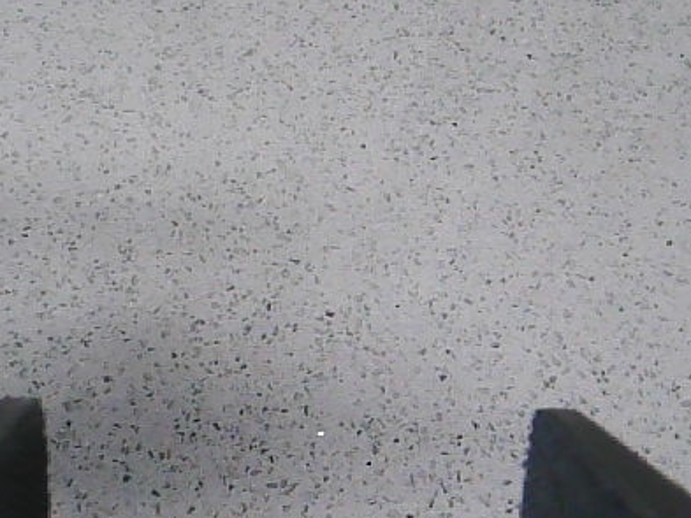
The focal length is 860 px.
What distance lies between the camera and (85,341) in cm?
29.0

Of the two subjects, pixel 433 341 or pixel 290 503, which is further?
pixel 433 341

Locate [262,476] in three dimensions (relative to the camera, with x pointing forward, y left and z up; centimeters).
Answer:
(27.8, 2.7, -7.0)

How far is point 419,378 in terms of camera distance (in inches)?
11.87

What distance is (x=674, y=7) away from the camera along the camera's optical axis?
1.315 feet

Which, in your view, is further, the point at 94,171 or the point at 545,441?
the point at 94,171

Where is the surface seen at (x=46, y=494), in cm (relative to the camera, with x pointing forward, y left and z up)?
(11.5, 4.0, -3.2)

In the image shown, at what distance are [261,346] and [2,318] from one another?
0.089 meters

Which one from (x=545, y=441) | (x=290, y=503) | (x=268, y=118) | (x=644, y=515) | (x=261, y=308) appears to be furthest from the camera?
(x=268, y=118)

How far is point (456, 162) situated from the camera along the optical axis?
0.346m

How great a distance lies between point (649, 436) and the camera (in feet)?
1.000

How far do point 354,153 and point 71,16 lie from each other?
0.130 m

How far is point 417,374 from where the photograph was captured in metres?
0.302

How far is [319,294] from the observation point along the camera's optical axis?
311 millimetres

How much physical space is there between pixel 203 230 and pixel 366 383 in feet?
0.268

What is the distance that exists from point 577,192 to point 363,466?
0.142 m

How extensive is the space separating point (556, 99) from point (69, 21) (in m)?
0.204

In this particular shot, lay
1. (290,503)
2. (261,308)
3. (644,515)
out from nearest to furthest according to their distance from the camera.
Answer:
(644,515) < (290,503) < (261,308)

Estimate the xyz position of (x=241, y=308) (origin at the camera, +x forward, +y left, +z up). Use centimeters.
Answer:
(30.4, 3.7, -1.7)

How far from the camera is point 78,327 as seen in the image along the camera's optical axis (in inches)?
11.47

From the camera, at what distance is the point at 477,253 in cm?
32.8

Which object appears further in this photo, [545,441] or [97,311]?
[97,311]

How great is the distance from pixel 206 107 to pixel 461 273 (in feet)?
0.390
